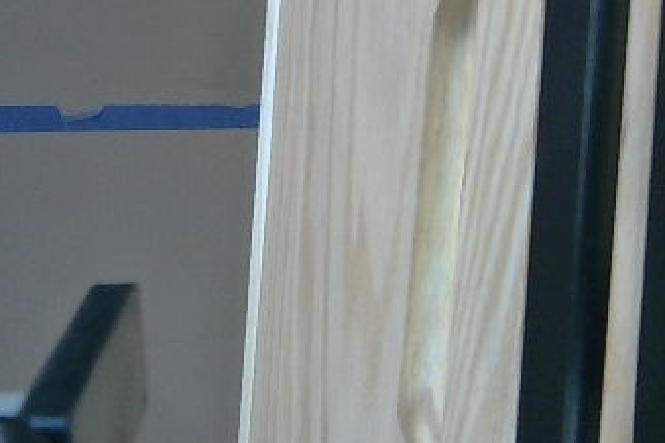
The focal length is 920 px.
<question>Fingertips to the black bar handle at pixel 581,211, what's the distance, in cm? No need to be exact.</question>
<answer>4</answer>
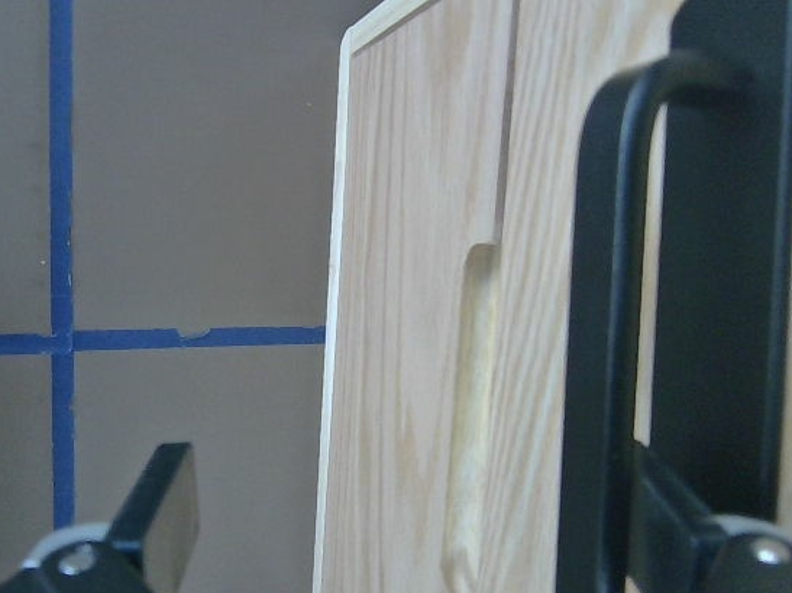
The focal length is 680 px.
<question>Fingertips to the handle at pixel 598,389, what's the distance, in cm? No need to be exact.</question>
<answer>5</answer>
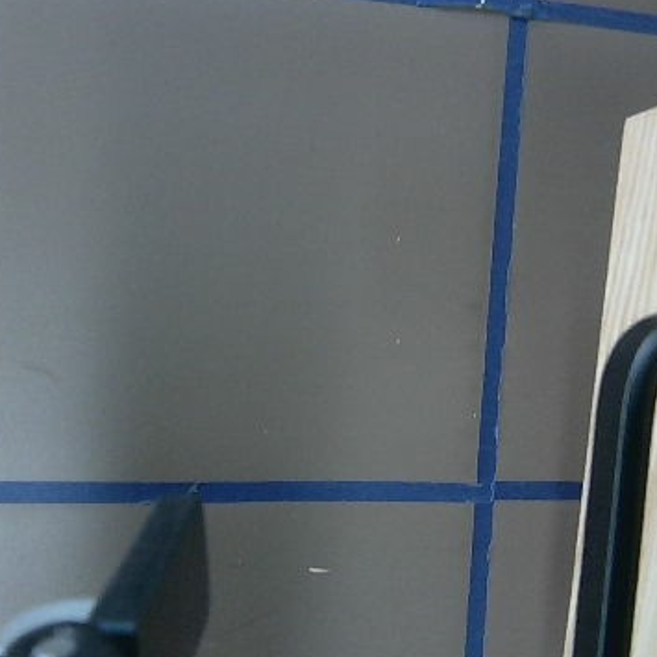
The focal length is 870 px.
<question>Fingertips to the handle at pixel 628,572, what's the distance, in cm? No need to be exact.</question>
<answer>4</answer>
